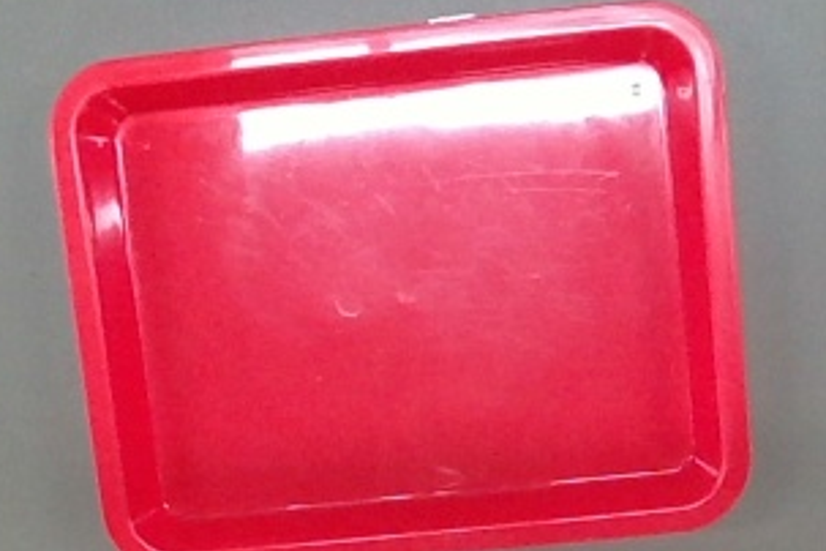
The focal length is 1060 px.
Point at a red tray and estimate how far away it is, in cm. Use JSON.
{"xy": [413, 320], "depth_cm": 55.3}
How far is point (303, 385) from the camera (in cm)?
55.9
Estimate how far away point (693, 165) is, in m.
0.524
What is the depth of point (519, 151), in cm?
54.3
